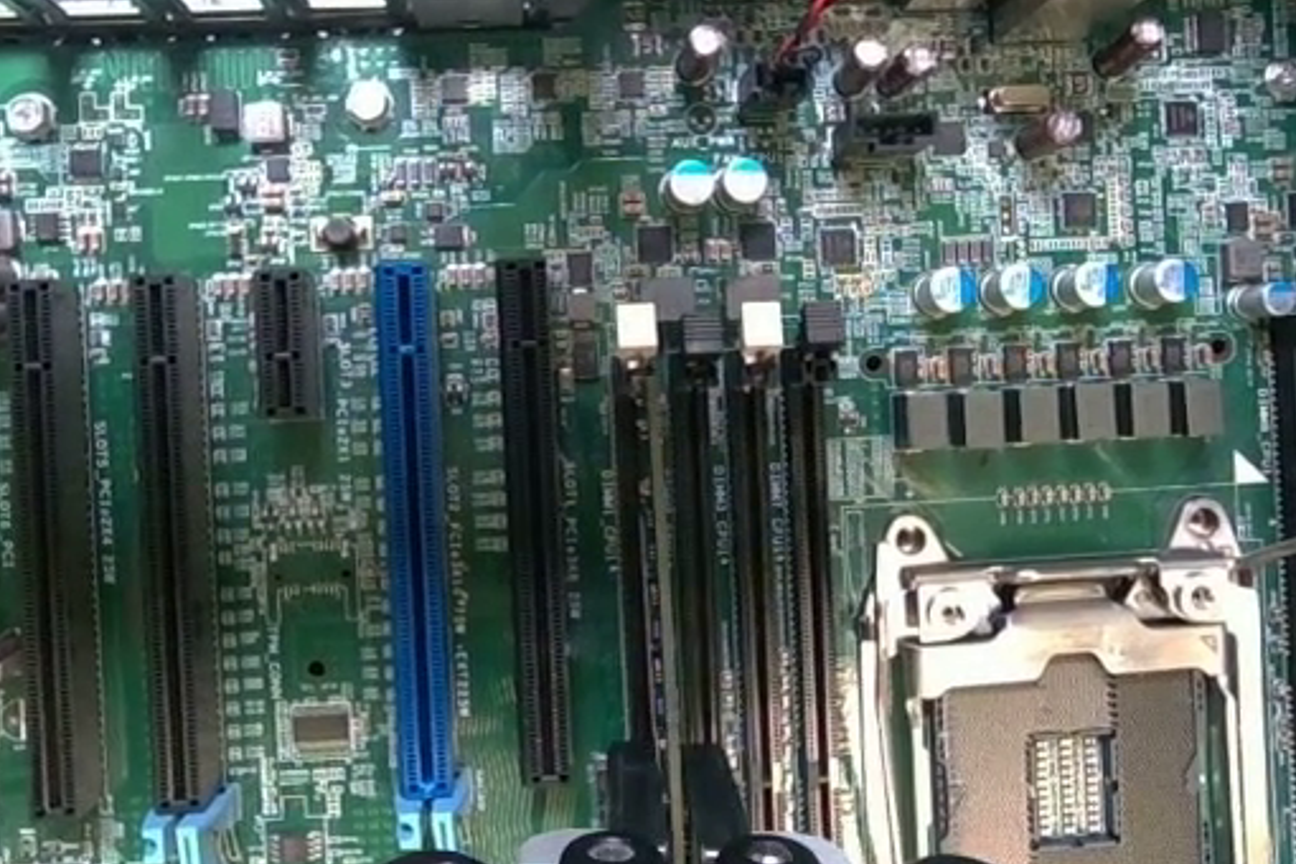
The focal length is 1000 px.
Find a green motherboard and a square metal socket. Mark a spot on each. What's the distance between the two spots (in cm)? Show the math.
Green motherboard: pixel (283, 641), depth: about 17.7 cm
Square metal socket: pixel (1076, 753), depth: about 18.2 cm
Offset across the image: about 14.5 cm
Depth offset = 18.2 - 17.7 = 0.5 cm
Straight-line distance = sqrt(offset across the image^2 + depth offset^2) = sqrt(14.5^2 + 0.5^2) = 14.5 cm
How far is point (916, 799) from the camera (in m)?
0.18
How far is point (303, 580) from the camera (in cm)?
17.7
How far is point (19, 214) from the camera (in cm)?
17.4
